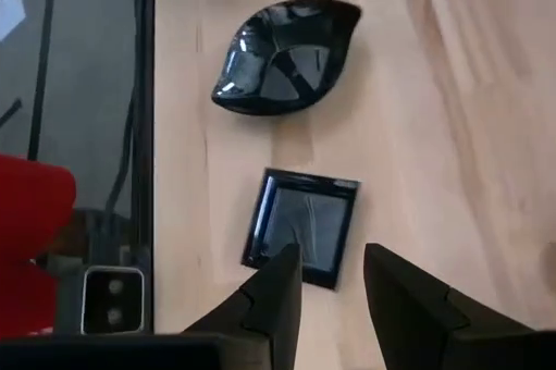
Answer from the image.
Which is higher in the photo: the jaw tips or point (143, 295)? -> The jaw tips
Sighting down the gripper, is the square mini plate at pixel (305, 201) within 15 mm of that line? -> No
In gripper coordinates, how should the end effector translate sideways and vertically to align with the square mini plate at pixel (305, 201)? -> 10 mm left; 24 mm down
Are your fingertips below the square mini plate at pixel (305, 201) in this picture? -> Yes
